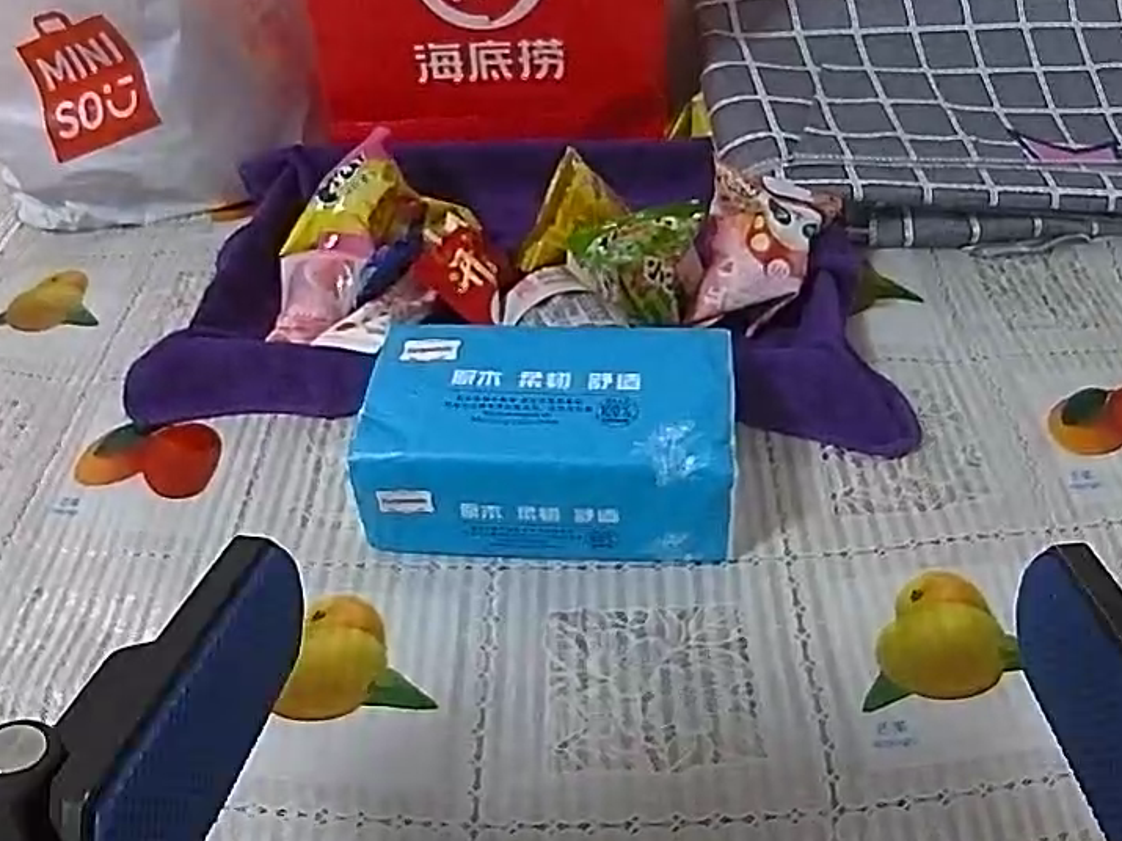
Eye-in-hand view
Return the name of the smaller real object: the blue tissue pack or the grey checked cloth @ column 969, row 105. The blue tissue pack
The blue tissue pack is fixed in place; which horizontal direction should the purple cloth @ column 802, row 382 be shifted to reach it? Left
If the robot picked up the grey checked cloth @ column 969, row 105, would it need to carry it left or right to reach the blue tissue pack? Left
